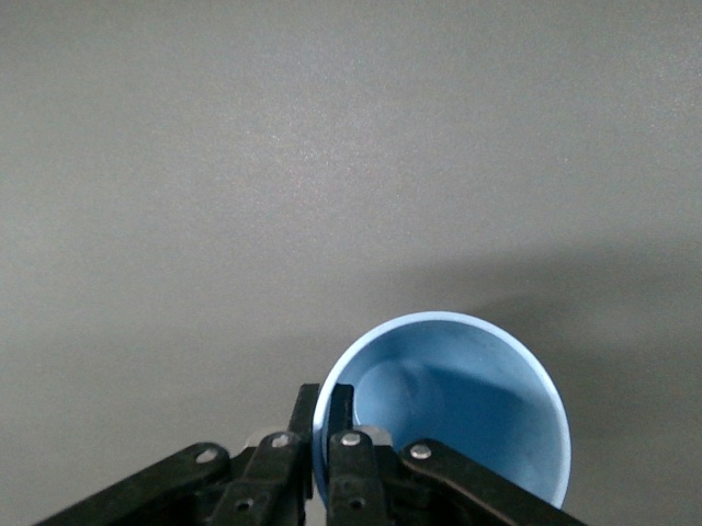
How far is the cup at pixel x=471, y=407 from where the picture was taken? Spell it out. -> eighteen centimetres
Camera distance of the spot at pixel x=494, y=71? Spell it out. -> twenty-one centimetres
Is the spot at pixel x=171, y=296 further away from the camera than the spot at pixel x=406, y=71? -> yes
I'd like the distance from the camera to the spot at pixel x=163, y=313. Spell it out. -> twenty-five centimetres
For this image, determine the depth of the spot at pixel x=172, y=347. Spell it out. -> twenty-five centimetres
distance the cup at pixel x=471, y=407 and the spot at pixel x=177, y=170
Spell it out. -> twenty centimetres
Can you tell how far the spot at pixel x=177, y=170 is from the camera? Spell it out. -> twenty-four centimetres
